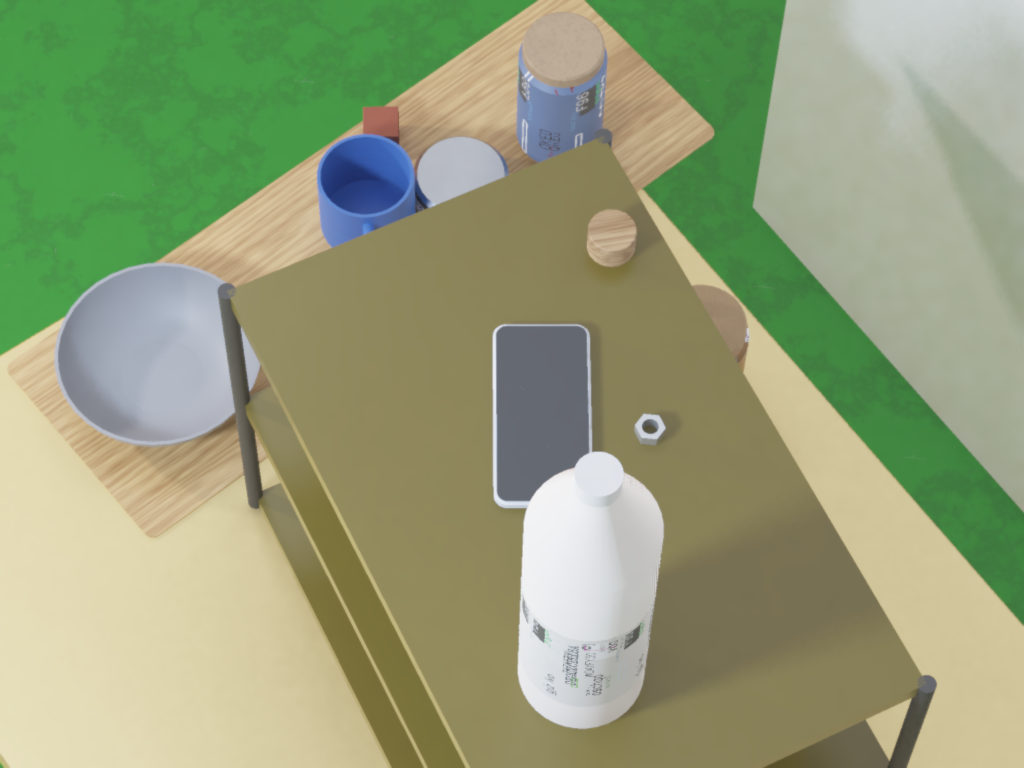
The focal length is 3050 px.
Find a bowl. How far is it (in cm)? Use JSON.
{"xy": [149, 356], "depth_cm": 263.8}
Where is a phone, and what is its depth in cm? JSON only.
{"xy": [538, 406], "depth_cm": 221.0}
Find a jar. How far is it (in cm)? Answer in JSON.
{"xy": [560, 84], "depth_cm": 261.7}
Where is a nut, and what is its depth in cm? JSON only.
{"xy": [652, 422], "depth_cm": 220.8}
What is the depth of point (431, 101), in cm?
276.8
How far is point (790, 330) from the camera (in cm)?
340.9
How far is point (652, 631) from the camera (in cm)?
213.8
